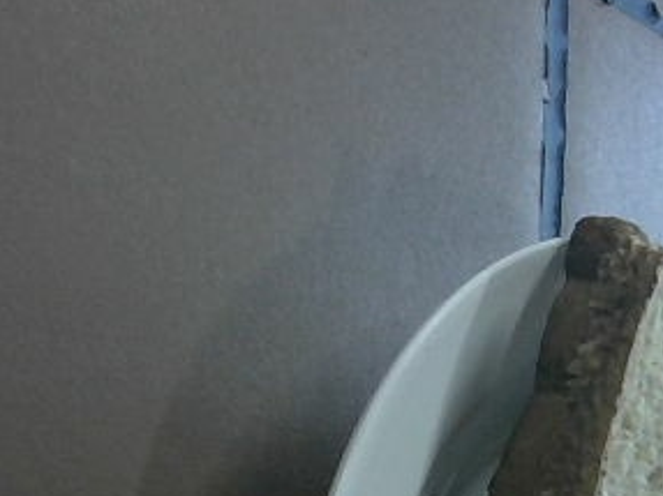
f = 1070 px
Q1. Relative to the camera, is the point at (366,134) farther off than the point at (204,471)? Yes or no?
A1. yes

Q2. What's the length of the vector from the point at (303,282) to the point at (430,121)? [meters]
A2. The point at (303,282) and the point at (430,121) sit about 0.060 m from each other.

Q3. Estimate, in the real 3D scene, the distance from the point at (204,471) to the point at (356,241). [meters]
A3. The point at (204,471) and the point at (356,241) are 0.065 m apart.

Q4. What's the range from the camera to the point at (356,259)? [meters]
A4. Along the camera's viewing axis, the point at (356,259) is 0.241 m out.

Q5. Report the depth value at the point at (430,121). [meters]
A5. The depth at the point at (430,121) is 0.266 m.

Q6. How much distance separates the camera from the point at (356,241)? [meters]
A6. Along the camera's viewing axis, the point at (356,241) is 0.242 m out.

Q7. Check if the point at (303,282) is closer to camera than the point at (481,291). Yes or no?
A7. no

